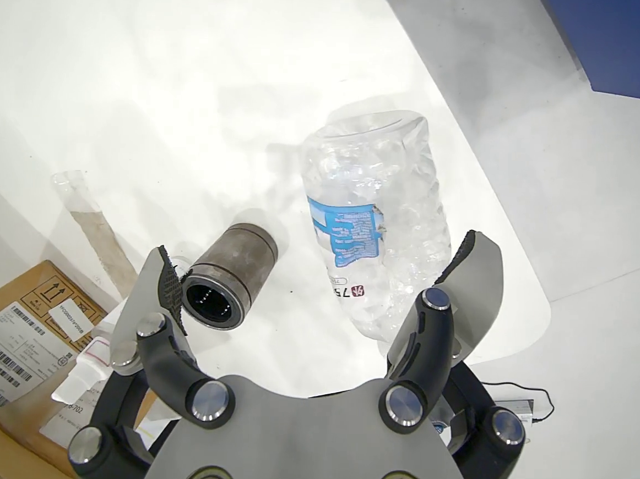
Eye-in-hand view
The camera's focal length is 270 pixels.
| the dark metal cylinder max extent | 8.2 cm. |
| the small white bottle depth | 17.0 cm. |
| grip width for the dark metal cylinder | 4.8 cm. |
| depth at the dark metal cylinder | 17.8 cm. |
